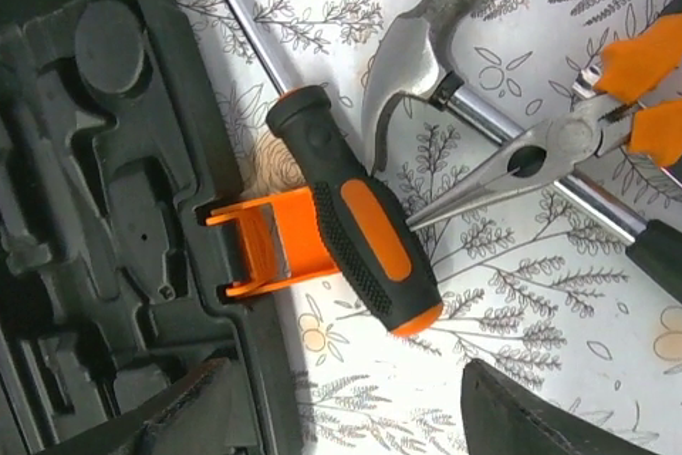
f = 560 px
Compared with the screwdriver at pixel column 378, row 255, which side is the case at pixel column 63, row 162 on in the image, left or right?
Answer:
left
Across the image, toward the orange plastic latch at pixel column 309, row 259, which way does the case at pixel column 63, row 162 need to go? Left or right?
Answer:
right
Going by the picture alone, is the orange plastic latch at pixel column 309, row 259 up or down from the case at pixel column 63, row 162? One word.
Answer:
down
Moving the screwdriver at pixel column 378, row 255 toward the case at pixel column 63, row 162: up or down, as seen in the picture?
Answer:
up
